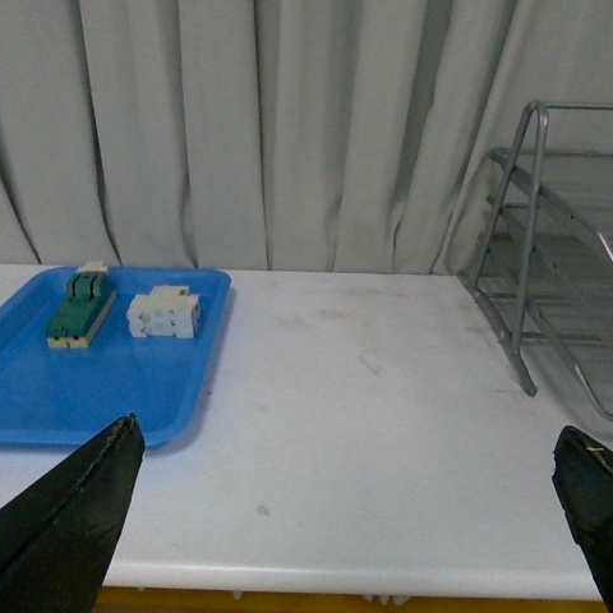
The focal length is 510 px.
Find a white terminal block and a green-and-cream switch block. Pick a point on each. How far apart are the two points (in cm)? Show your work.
White terminal block: pixel (165, 313), depth ≈ 59.2 cm
Green-and-cream switch block: pixel (82, 310), depth ≈ 60.4 cm
Offset across the image ≈ 10.2 cm
Depth offset = 60.4 - 59.2 = 1.2 cm
Total distance = √(offset across the image² + depth offset²) = √(10.2² + 1.2²) = 10.3 cm
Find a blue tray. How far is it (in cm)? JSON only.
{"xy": [1, 396], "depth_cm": 51.2}
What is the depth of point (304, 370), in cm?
55.8
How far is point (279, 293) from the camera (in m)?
0.71
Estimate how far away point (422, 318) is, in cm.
65.5
